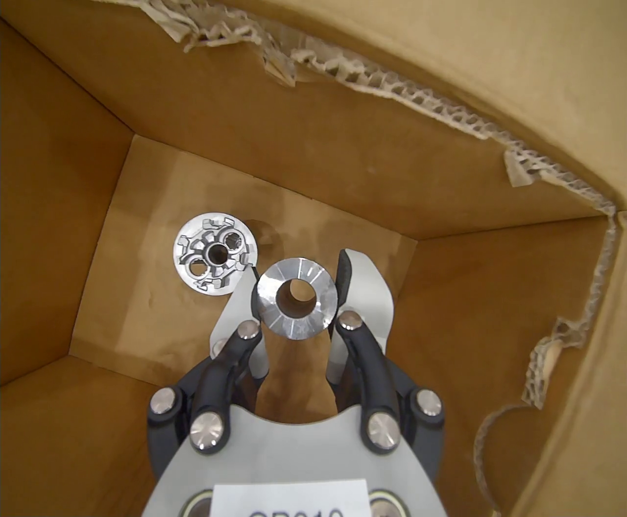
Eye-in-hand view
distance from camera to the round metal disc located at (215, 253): 173mm
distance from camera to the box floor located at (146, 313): 219mm
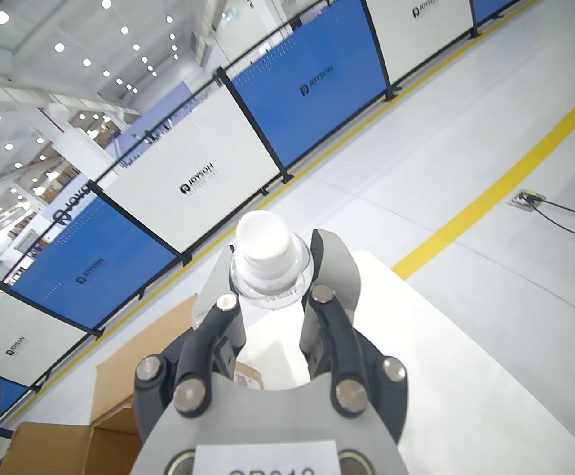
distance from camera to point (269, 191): 2561mm
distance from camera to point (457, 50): 2366mm
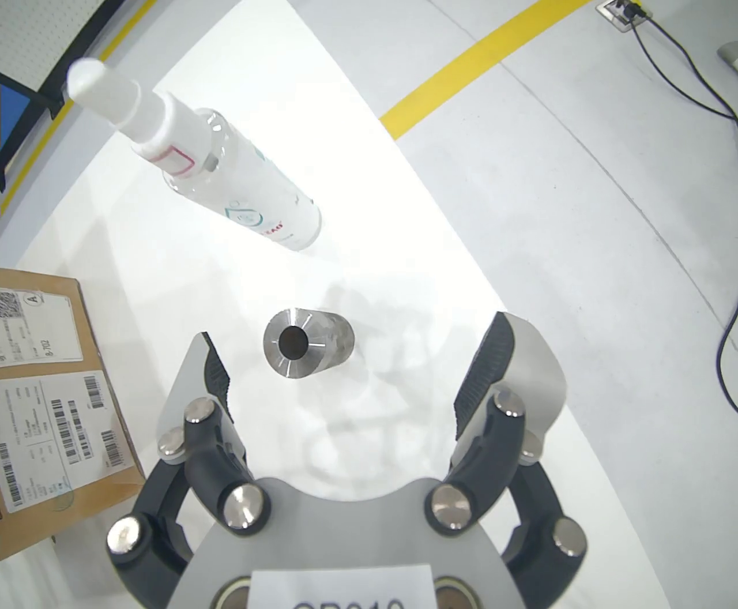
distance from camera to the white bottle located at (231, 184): 126mm
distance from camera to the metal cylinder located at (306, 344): 144mm
